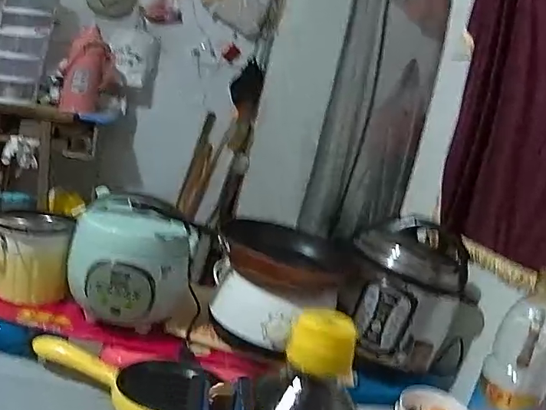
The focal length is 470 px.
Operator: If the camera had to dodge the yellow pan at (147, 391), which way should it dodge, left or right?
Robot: Right
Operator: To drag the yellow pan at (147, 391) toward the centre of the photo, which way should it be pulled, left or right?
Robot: Right
